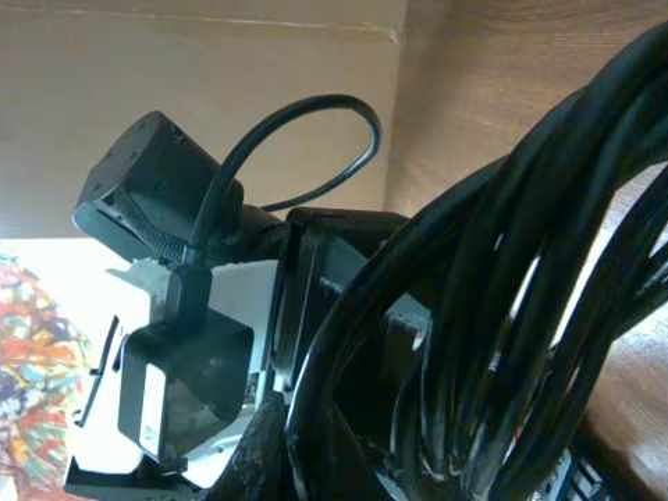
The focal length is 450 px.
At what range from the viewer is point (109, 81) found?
78.3 cm

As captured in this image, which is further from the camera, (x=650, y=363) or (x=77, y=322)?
(x=77, y=322)

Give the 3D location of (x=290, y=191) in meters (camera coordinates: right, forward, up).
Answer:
(-0.091, 0.922, 0.121)

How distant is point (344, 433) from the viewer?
0.073m

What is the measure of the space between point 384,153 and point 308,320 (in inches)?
31.10

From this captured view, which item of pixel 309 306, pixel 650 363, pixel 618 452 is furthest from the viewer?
pixel 618 452

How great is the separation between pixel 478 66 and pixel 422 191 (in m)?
0.228

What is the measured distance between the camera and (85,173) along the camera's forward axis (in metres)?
0.832

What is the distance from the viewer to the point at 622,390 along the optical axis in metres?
0.361

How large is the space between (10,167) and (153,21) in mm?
381

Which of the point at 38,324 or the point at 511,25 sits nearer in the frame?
the point at 511,25

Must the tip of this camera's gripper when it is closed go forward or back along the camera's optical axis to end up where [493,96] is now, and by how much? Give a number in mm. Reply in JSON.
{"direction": "forward", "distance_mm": 442}

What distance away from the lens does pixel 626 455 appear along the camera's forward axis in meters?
0.358

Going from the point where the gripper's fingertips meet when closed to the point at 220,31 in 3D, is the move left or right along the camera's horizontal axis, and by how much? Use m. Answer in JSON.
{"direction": "left", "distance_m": 0.195}

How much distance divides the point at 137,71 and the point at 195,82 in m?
0.103

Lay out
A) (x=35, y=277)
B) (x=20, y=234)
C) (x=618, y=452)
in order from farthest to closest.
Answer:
(x=35, y=277)
(x=20, y=234)
(x=618, y=452)

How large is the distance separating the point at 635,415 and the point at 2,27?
1000 mm

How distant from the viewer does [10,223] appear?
0.836 metres

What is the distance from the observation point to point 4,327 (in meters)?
2.269

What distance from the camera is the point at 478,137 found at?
57.4 cm

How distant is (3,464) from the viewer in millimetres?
2569

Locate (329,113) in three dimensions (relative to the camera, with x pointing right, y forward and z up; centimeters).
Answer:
(-1.1, 87.4, 26.5)

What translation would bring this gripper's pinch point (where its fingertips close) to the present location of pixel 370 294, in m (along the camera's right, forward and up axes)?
(0.013, -0.006, 0.026)

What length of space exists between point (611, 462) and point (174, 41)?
84.1cm

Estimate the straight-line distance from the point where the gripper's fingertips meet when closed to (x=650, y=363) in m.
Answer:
0.341

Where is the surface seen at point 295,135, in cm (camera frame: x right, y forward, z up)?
(-7.6, 88.0, 22.4)
